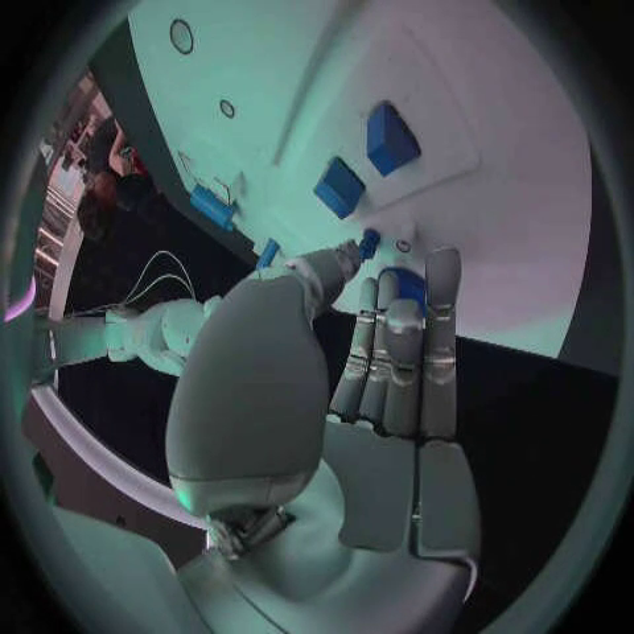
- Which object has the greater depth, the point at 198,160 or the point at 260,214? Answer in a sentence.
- Of the two, the point at 198,160 and the point at 260,214, the farther is the point at 260,214.
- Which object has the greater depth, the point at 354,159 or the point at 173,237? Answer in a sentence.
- Of the two, the point at 354,159 and the point at 173,237, the farther is the point at 173,237.
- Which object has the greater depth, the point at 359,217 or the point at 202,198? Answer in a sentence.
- Of the two, the point at 359,217 and the point at 202,198, the farther is the point at 202,198.
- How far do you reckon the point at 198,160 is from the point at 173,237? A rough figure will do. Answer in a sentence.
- From the point at 198,160 to the point at 173,237 it is 50 centimeters.
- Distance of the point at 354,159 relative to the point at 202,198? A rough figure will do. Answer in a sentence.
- The 3D distance between the point at 202,198 and the point at 354,159 comes to 20 centimeters.
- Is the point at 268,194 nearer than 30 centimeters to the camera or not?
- yes
